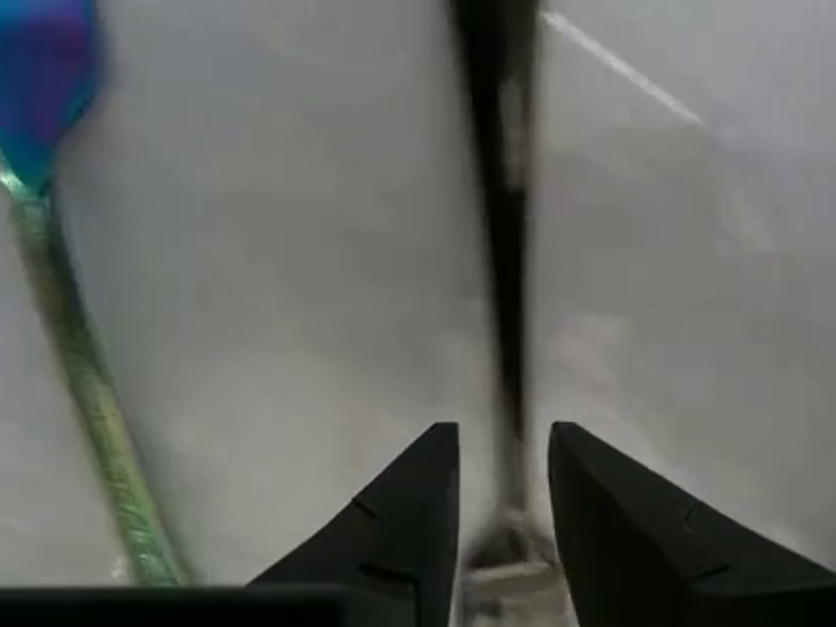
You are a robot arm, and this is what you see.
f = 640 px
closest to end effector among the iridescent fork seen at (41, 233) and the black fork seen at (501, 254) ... The black fork.
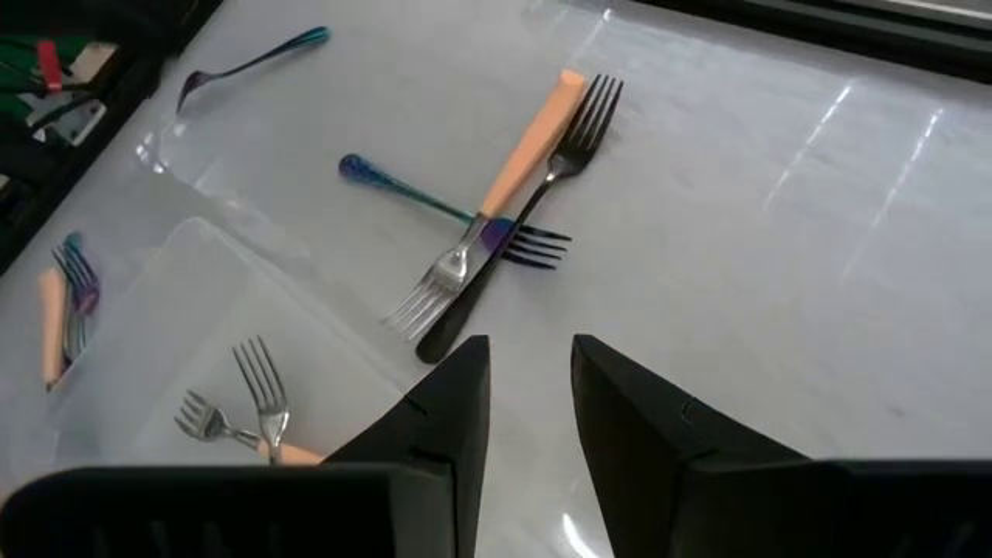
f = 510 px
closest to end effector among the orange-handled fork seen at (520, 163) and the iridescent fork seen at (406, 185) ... The orange-handled fork.
